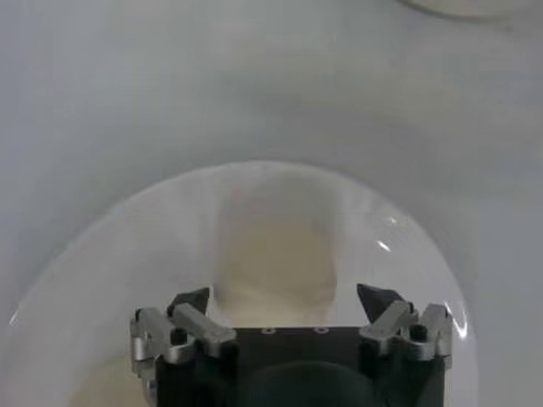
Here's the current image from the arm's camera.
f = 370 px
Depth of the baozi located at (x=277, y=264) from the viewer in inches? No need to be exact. About 10 inches.
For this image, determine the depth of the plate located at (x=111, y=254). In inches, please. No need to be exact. About 8 inches.
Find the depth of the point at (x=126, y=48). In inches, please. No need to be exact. About 9 inches.
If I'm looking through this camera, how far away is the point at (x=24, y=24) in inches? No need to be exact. About 8 inches.
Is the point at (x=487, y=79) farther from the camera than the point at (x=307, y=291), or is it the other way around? The point at (x=487, y=79).
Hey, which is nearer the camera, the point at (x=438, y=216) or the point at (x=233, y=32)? The point at (x=233, y=32).
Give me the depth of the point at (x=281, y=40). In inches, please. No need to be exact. About 10 inches.
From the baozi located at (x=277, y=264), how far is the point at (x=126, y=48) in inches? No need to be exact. About 7 inches.
